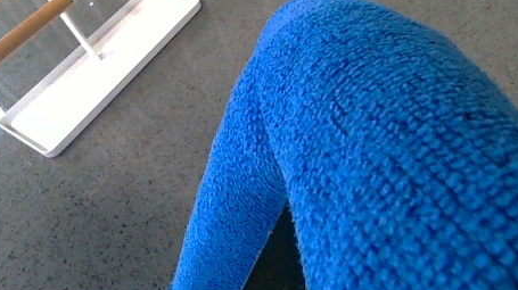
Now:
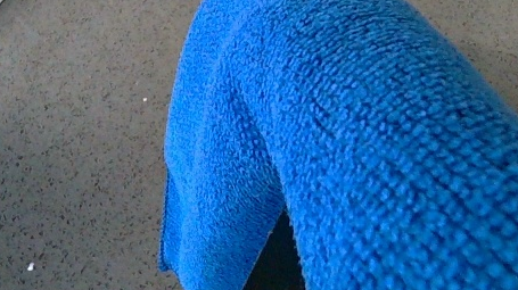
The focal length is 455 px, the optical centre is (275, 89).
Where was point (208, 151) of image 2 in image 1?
moved
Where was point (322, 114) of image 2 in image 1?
moved
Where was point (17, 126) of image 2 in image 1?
[124, 197]
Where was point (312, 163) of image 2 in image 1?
moved
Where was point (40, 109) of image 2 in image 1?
[145, 183]
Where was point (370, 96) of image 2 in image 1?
moved
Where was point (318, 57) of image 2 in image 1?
moved
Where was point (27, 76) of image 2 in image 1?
[137, 154]
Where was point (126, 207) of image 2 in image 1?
hidden
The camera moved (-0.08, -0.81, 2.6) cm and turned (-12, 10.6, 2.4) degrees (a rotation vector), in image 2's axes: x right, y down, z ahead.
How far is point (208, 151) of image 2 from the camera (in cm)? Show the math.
Match in image 1: it moved, so can't triangulate
Depth by eye: about 10.7 cm
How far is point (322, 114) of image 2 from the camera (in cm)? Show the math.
Match in image 1: it moved, so can't triangulate
Depth by eye: about 7.0 cm
